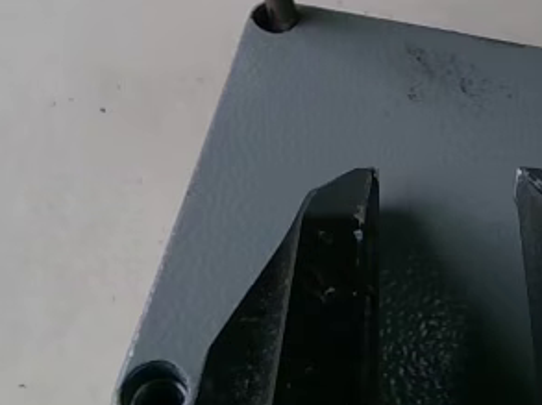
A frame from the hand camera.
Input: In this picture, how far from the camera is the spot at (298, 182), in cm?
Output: 10.7
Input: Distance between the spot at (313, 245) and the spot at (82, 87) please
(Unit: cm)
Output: 12.9
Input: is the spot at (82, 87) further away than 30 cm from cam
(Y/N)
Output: N
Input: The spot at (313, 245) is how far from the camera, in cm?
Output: 7.7
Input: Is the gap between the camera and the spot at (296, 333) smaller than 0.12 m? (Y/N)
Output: Y
